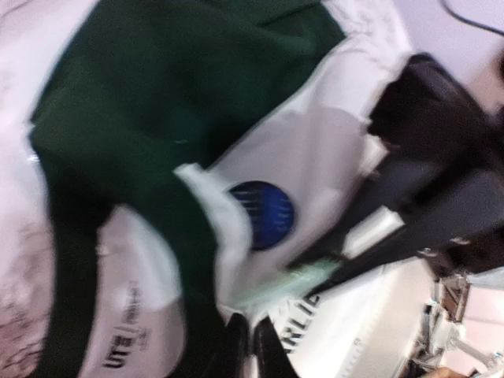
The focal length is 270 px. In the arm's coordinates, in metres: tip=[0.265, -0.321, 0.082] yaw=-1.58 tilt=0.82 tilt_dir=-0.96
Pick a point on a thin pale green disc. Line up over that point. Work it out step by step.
Thin pale green disc: at (287, 282)
Going straight down, the gripper lands at: (185, 285)
Offset right in the image ≈ 0.002 m
Offset up in the image ≈ 0.021 m
Image right, in the arm's axes = (cos(yaw), sin(yaw)) = (cos(-1.58), sin(-1.58)) = (-0.009, -1.000)
Image up, in the arm's axes = (-sin(yaw), cos(yaw)) = (1.000, -0.009)
Move = offset right × image right + offset up × image up = 0.002 × (-0.009, -1.000) + 0.021 × (1.000, -0.009) = (0.021, -0.002) m
Target = tip + move = (0.265, -0.321) + (0.021, -0.002) = (0.286, -0.323) m
Distance to move = √(0.021² + (-0.002)²) = 0.021 m
Lined up before moving (within 0.02 m)? 0.021 ≥ 0.02, so no
